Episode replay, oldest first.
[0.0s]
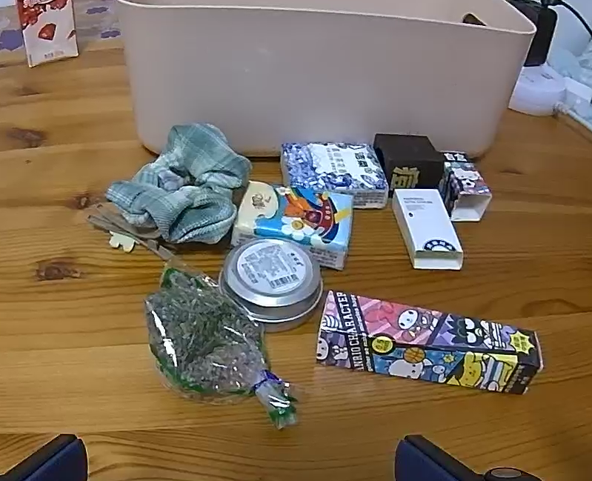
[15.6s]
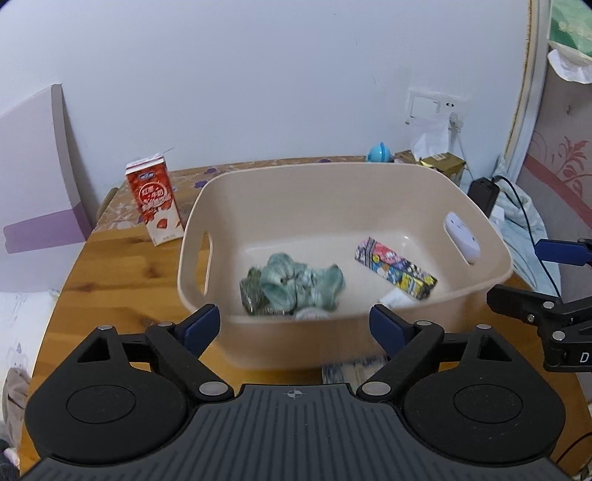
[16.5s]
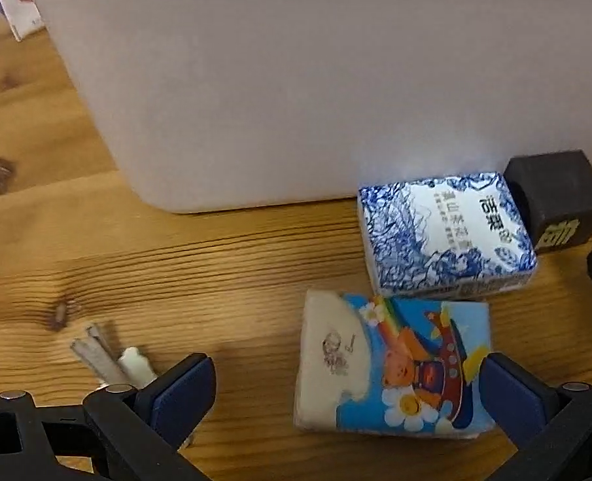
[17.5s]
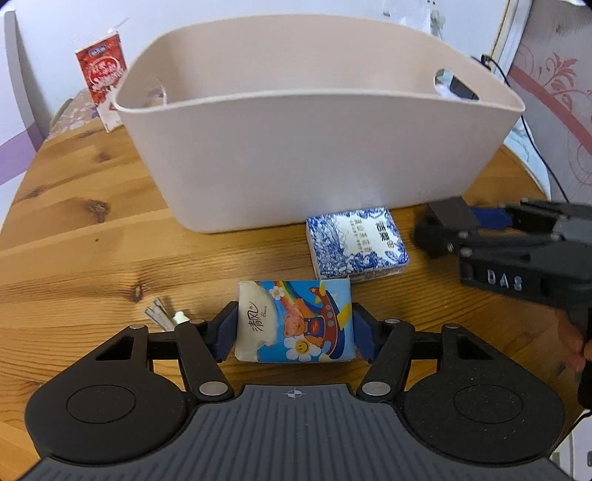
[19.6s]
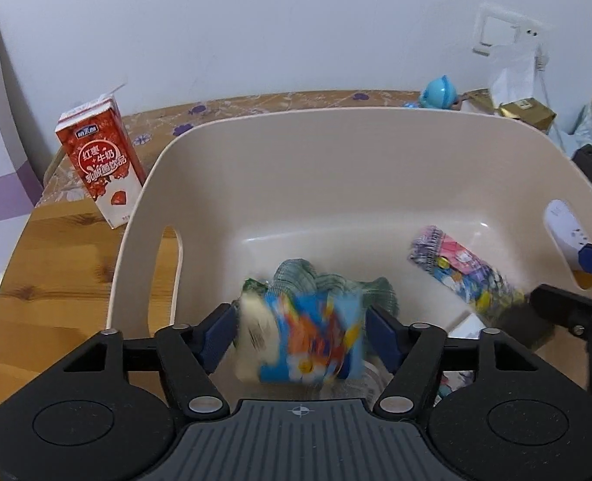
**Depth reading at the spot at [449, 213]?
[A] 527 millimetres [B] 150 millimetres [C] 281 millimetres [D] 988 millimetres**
C

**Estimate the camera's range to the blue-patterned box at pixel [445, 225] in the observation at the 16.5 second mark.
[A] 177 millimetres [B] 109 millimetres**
A

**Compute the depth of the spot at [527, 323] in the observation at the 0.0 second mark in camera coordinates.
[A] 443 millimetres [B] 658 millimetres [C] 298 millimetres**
C

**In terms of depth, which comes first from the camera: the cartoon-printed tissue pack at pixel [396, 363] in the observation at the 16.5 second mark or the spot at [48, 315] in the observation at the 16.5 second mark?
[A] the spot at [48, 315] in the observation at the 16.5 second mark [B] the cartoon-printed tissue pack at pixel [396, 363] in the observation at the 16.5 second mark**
B

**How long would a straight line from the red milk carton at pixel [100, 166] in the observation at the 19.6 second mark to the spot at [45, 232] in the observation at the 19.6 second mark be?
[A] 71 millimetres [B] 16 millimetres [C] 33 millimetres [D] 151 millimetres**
D

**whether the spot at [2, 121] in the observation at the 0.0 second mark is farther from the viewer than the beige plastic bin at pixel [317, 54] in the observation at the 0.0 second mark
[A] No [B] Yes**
B

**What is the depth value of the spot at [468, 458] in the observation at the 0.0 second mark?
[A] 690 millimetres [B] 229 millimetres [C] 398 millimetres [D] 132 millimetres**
B

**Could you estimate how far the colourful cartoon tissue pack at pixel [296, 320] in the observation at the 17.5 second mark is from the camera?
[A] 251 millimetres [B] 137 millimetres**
B

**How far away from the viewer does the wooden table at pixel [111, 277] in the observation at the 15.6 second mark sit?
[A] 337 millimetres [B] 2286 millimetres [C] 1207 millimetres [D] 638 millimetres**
A

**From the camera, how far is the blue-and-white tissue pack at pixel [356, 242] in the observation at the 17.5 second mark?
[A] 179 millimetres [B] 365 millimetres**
A

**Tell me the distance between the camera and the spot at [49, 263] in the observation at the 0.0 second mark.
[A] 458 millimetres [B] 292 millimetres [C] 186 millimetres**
B

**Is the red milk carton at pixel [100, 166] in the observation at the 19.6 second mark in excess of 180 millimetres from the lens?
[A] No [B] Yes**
B

